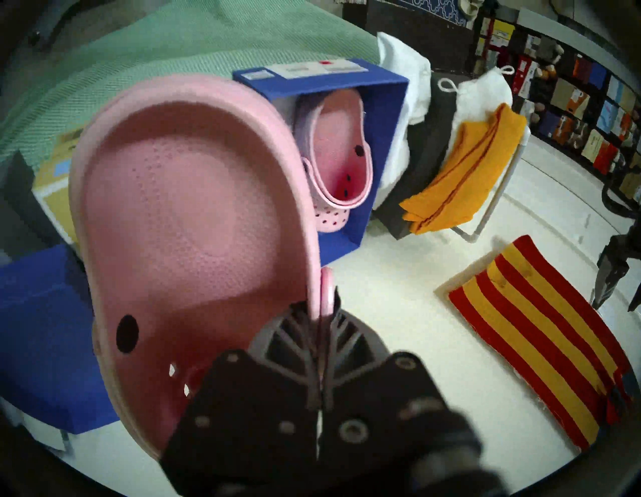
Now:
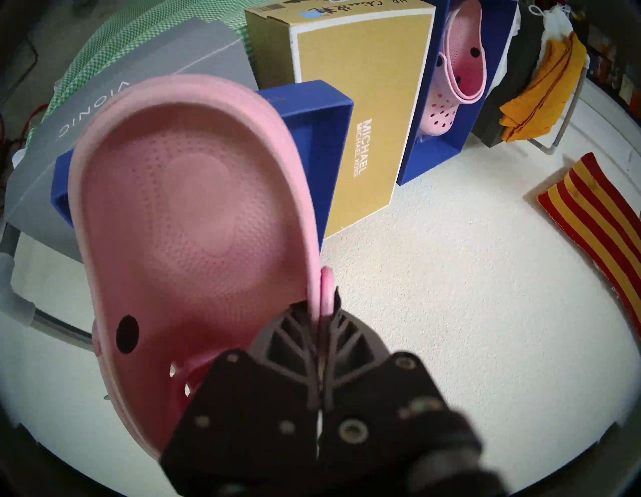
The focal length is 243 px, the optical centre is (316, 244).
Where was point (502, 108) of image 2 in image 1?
[402, 205]
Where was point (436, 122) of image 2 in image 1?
[324, 221]
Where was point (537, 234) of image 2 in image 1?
[443, 337]
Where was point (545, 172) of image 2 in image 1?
[467, 260]
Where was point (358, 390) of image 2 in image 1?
on the gripper
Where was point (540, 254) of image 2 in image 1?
[444, 362]
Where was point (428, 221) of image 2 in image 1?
hidden
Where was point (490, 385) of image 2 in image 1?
out of view
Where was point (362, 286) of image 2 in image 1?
hidden
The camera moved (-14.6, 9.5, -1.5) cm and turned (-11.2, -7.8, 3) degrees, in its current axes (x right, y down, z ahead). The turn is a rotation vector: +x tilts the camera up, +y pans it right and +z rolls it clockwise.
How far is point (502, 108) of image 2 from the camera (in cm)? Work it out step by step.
In image 1: (402, 205)
Lens distortion: too large to triangulate
Depth by eye ≈ 38.4 cm
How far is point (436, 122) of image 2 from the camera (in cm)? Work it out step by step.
In image 1: (324, 221)
Lens distortion: too large to triangulate
Depth by eye ≈ 40.0 cm
